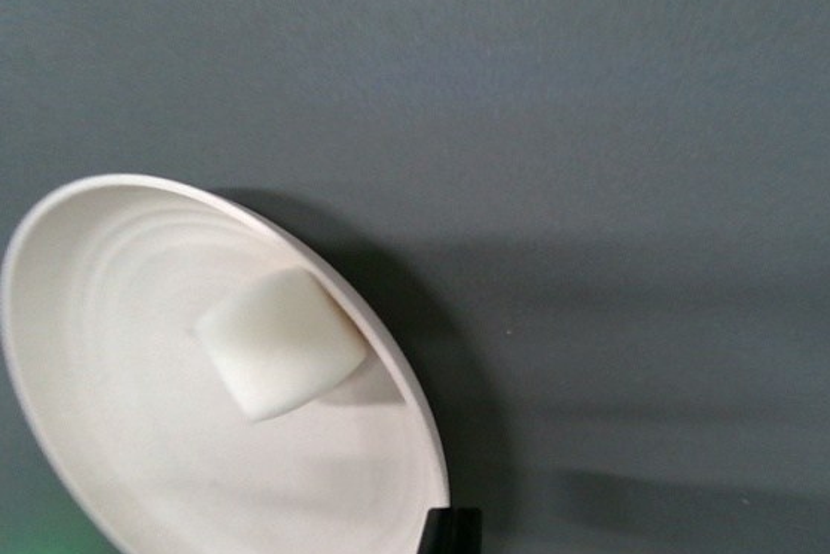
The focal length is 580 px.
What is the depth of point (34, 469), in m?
0.317
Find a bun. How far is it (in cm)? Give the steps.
Position in the image: (280, 343)
Edges: (249, 284), (315, 398)
Size in the image = sqrt((315 - 249)^2 + (398 - 284)^2) = 132 px
Physical size: about 3.9 cm
Depth = focal length * physical size / size in the image = 580 * 3.9 / 132 = 17.1 cm
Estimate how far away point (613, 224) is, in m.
0.159
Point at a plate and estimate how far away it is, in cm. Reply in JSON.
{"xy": [134, 434], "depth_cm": 24.0}
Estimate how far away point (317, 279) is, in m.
0.181
